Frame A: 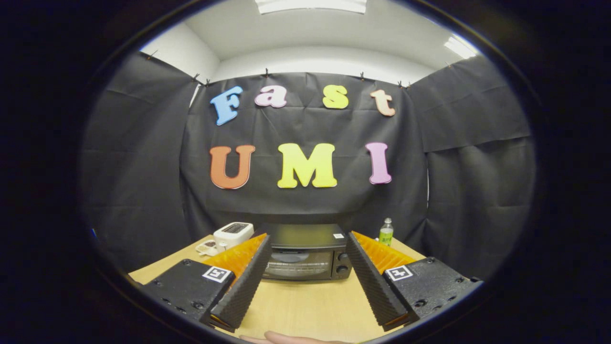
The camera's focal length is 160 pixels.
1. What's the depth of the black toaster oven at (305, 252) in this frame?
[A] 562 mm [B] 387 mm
B
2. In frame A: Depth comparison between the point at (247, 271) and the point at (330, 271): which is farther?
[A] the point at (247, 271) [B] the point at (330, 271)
B
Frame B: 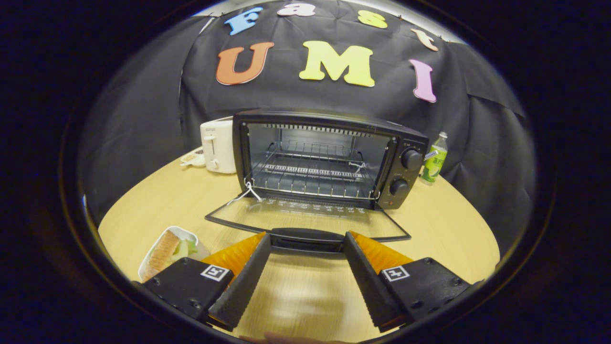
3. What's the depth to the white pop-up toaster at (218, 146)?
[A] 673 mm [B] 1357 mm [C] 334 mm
C
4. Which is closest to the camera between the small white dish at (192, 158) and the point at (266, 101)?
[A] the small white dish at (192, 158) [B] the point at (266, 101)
A
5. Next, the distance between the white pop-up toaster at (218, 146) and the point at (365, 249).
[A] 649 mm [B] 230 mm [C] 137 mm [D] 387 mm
D
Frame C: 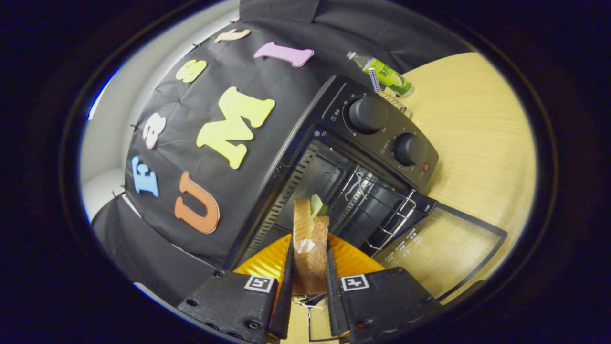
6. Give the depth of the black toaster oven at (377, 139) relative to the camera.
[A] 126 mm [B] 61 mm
A
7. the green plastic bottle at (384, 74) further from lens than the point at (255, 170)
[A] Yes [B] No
B
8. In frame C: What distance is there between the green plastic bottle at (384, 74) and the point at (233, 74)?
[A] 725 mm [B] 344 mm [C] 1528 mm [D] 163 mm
A
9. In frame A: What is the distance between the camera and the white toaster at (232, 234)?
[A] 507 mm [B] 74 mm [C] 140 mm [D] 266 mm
A
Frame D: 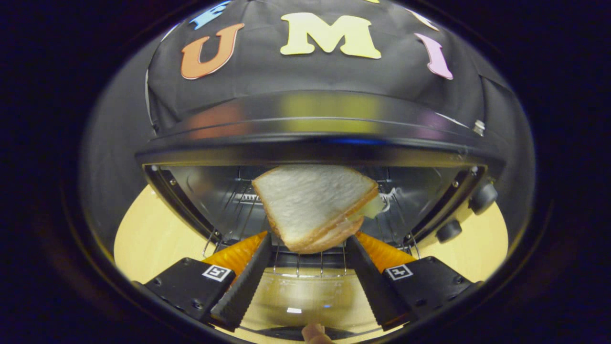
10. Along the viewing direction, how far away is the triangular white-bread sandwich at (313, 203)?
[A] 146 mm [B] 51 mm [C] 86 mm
A
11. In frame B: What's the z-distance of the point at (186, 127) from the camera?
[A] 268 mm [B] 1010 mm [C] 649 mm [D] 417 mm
C
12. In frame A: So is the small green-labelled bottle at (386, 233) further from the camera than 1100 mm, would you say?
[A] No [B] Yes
A
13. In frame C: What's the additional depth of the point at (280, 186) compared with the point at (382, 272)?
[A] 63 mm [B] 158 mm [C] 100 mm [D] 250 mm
A
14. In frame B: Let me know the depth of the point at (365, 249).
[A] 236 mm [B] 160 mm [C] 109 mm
C
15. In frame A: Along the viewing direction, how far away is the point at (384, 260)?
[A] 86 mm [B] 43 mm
A
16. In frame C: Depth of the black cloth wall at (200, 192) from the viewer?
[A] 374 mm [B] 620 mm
B
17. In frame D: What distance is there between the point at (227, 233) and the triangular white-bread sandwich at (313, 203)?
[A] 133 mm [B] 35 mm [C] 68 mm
A
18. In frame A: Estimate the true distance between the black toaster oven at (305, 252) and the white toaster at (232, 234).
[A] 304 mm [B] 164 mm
A
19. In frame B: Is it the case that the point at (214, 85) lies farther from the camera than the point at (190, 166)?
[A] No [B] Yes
B
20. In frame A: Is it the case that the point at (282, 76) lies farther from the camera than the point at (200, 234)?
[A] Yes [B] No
A
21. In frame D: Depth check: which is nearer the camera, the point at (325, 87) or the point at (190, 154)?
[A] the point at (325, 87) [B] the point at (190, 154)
B
